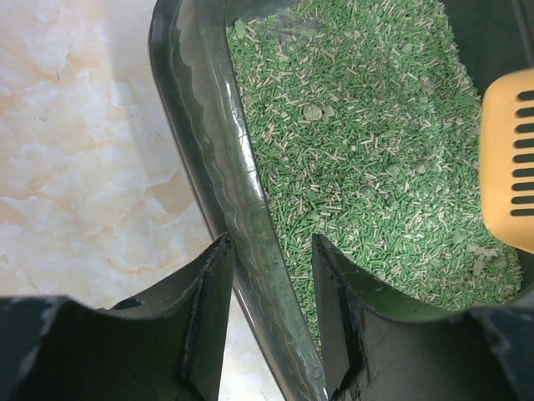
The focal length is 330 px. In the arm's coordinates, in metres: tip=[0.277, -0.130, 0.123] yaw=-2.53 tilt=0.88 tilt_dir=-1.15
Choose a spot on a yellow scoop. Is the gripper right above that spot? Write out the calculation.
Yellow scoop: pixel (506, 129)
Spot straight below the gripper: (264, 237)
Gap right in the picture ≈ 0.122 m
Gap up in the picture ≈ 0.055 m
Picture right, in the arm's axes = (cos(yaw), sin(yaw)) = (cos(-2.53), sin(-2.53)) = (-0.819, -0.574)
Picture up, in the arm's axes = (-sin(yaw), cos(yaw)) = (0.574, -0.819)
Move = gap right * picture right + gap up * picture up = 0.122 * (-0.819, -0.574) + 0.055 * (0.574, -0.819) = (-0.068, -0.115) m
Target = tip + move = (0.277, -0.130) + (-0.068, -0.115) = (0.209, -0.245) m
Distance to move = sqrt((-0.068)^2 + (-0.115)^2) = 0.134 m
Lined up (within 0.02 m)? 0.134 >= 0.02, so no
